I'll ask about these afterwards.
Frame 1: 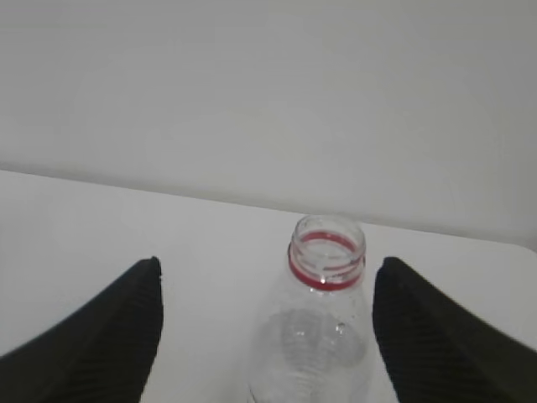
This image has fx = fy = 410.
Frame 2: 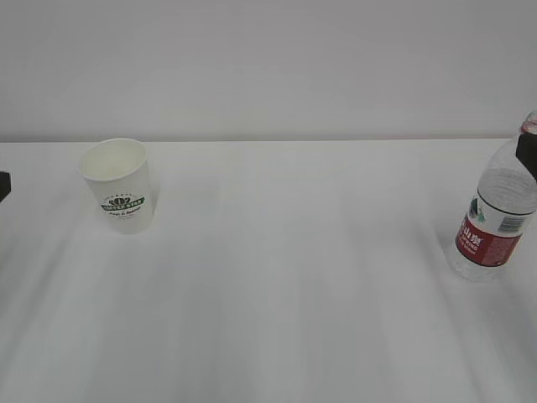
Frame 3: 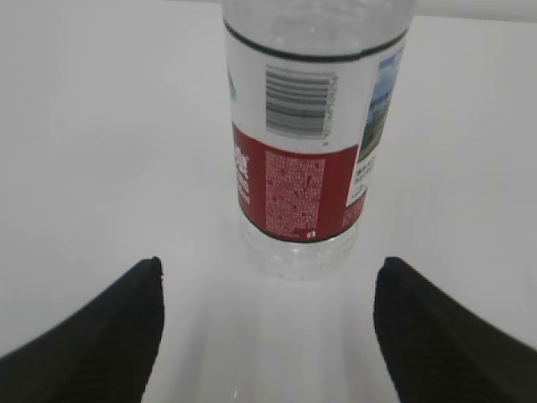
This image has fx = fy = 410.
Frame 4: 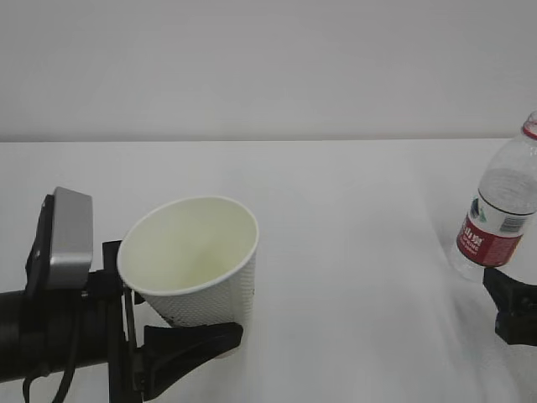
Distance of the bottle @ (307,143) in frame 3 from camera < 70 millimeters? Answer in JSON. {"value": false}
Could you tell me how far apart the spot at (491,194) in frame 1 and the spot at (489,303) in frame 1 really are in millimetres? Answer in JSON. {"value_mm": 128}
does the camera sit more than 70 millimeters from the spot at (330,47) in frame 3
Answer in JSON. {"value": true}
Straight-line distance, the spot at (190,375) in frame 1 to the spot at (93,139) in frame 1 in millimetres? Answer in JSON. {"value_mm": 327}
